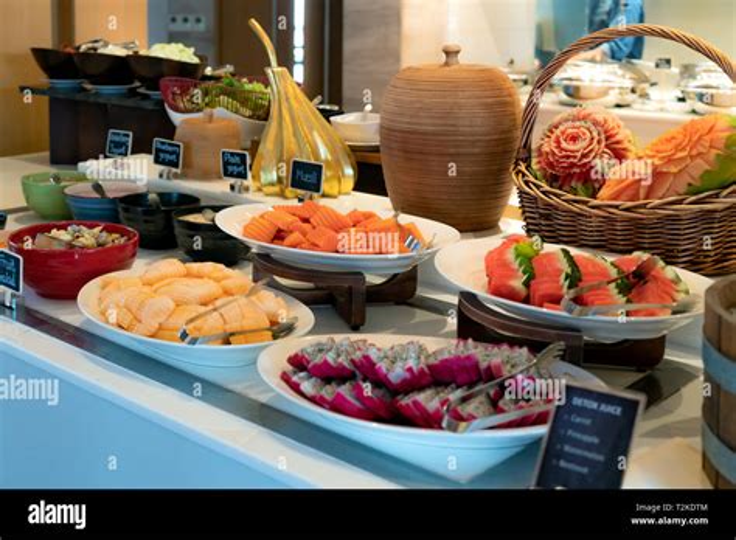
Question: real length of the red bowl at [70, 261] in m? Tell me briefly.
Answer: Around 0.19m long.

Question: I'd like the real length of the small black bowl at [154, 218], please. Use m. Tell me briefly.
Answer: Best guess, 0.14m.

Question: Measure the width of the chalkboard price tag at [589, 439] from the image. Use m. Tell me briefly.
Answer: Around 0.11m across.

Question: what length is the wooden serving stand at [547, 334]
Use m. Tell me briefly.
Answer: I'd guess 0.30m.

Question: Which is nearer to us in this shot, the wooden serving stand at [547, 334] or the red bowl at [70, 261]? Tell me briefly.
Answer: The wooden serving stand is closer to the camera.

